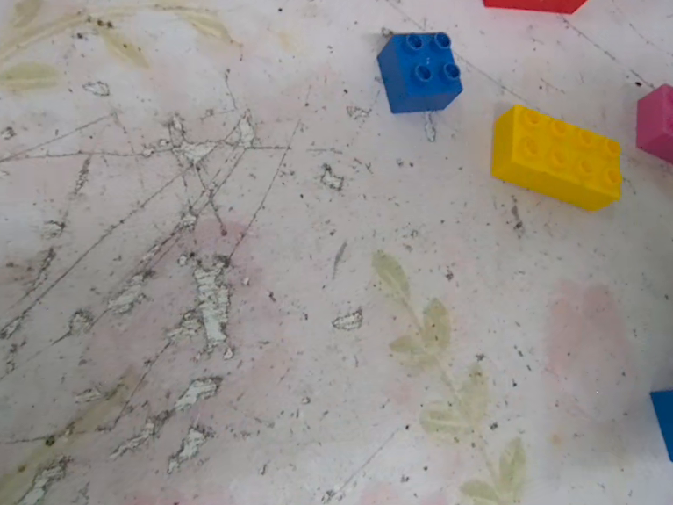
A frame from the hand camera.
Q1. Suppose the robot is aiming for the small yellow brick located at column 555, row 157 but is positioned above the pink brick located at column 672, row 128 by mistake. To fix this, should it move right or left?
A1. left

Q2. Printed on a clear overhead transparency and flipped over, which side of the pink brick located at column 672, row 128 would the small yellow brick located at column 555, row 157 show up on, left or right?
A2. right

